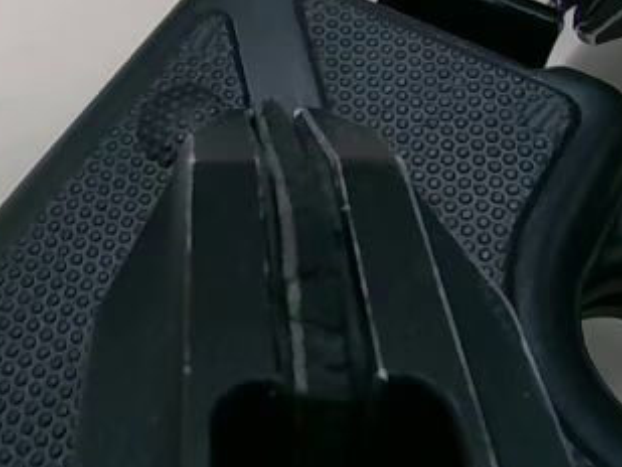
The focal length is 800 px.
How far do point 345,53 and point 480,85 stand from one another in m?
0.02

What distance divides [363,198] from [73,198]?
5.0cm

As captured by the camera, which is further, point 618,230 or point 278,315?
point 618,230

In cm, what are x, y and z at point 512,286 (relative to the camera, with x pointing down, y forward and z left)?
(0.6, 9.8, -2.4)

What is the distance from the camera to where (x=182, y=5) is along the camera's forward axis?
120mm

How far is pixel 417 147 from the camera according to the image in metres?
0.10

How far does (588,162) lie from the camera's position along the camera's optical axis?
107 mm

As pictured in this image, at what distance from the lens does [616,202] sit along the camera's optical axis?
0.357ft

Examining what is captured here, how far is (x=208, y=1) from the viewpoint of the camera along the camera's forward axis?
12.0 cm

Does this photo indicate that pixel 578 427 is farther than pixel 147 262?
Yes

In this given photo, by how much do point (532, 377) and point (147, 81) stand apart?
0.237 ft

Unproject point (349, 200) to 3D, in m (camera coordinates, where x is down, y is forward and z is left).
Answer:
(-0.003, 0.068, -0.003)

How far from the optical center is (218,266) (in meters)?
0.06

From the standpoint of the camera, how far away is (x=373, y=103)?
10.9 cm

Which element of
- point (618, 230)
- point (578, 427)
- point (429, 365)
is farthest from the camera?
point (618, 230)

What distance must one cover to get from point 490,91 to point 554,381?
40 millimetres

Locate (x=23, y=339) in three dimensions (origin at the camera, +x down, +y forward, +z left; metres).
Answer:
(0.012, 0.093, 0.034)

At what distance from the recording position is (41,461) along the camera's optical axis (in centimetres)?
8.5

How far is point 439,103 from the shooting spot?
10.9 cm

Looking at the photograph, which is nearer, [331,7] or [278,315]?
[278,315]

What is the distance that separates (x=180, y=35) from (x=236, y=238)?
0.203ft

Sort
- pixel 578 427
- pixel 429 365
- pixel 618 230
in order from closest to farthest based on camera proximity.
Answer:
1. pixel 429 365
2. pixel 578 427
3. pixel 618 230
